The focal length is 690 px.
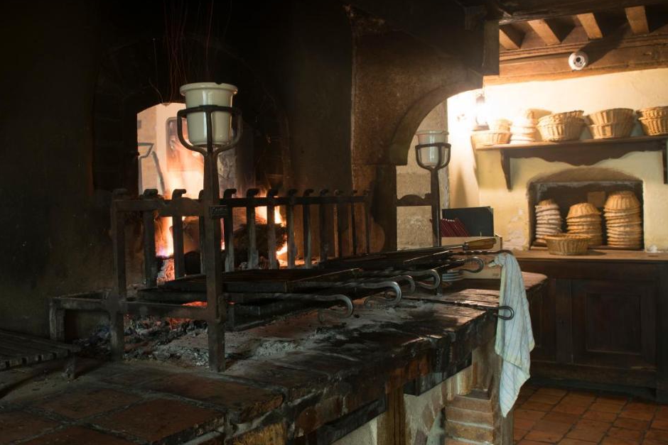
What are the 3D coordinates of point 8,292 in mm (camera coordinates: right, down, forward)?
(-1216, 259, 2492)

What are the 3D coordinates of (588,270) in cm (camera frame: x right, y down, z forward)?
(216, 41, 596)

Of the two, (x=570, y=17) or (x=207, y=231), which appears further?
(x=570, y=17)

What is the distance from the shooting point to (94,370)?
2259mm

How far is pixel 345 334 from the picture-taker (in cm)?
283

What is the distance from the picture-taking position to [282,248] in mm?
4021

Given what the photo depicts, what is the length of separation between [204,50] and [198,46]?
0.04m

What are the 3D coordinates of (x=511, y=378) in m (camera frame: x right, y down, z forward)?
(0.91, 0.81, 3.58)

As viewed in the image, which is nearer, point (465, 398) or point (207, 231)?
point (207, 231)

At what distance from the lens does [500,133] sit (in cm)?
670

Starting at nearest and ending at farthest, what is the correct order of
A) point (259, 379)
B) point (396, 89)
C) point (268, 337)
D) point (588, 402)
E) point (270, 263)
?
1. point (259, 379)
2. point (268, 337)
3. point (270, 263)
4. point (396, 89)
5. point (588, 402)

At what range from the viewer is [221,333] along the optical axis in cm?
220

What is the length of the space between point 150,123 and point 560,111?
15.8 feet

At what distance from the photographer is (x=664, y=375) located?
574 centimetres

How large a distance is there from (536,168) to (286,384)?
545cm

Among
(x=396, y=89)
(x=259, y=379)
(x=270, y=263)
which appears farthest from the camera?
(x=396, y=89)

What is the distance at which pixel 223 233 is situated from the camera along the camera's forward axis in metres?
3.99

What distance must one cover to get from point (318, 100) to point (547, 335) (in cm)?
320

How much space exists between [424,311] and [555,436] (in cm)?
226

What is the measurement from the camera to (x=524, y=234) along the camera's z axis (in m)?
7.01

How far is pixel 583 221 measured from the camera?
21.8 ft

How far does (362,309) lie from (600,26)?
4.03 m
